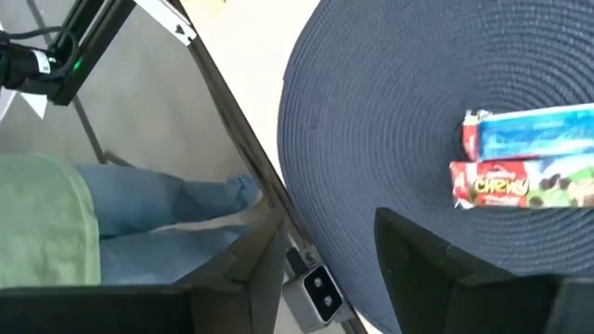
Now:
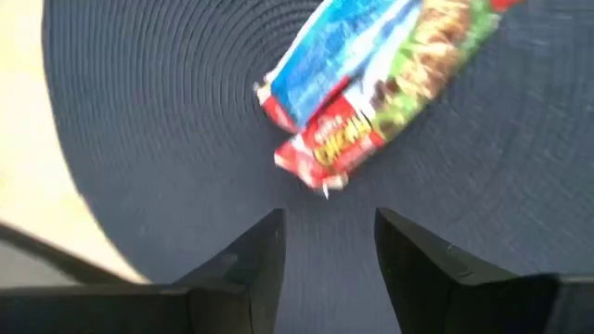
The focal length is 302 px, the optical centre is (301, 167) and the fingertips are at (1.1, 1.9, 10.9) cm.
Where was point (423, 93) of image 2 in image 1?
[578, 201]
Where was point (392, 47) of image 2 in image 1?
[585, 162]
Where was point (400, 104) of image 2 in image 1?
[557, 195]
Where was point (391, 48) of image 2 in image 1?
[584, 162]
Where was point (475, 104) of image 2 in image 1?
out of view
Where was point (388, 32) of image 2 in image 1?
[589, 151]
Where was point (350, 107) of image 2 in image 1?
[524, 174]
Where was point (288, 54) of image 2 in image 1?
[515, 114]
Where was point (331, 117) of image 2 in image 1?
[507, 171]
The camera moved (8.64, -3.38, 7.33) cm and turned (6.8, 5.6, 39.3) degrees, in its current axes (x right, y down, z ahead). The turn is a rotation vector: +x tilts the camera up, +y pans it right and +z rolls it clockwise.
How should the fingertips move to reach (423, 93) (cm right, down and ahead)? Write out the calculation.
Match in image 1: (578, 201)
Lens distortion: small
With the camera's turn undone = (578, 201) rotated by (-6.8, -5.6, -39.3) degrees = (501, 72)
Parallax in x = 501 − 423 = 78 px
Pixels from centre = 501 − 301 = 200 px
Depth = (focal length × move right − pixels from centre × move ahead) ÷ parallax = (302 × 8.64 − 200 × 7.33) ÷ 78 = (2609.28 − 1466) ÷ 78 = 1143.28 ÷ 78 = 14.7 cm
Right of the camera = (x − centre x) × depth ÷ focal length = (423 − 301) × 14.7 ÷ 302 = 5.9 cm
Down from the camera = (y − centre y) × depth ÷ focal length = (93 − 167) × 14.7 ÷ 302 = -3.6 cm
Offset = (right, down, depth) − fingertips = (5.9, -3.6, 14.7) − (1.1, 1.9, 10.9) = (4.8, -5.5, 3.8) cm
Is that point where the fingertips would close? no
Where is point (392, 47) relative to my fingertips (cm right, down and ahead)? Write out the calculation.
Match in image 1: (585, 162)
Lens distortion: small
With the camera's turn undone = (585, 162) rotated by (-6.8, -5.6, -39.3) degrees = (481, 42)
Parallax in x = 481 − 392 = 89 px
Pixels from centre = 481 − 301 = 180 px
Depth = (focal length × move right − pixels from centre × move ahead) ÷ parallax = (302 × 8.64 − 180 × 7.33) ÷ 89 = (2609.28 − 1319.4) ÷ 89 = 1289.88 ÷ 89 = 14.5 cm
Right of the camera = (x − centre x) × depth ÷ focal length = (392 − 301) × 14.5 ÷ 302 = 4.4 cm
Down from the camera = (y − centre y) × depth ÷ focal length = (47 − 167) × 14.5 ÷ 302 = -5.8 cm
Offset = (right, down, depth) − fingertips = (4.4, -5.8, 14.5) − (1.1, 1.9, 10.9) = (3.3, -7.7, 3.6) cm
Is that point where the fingertips would close? no
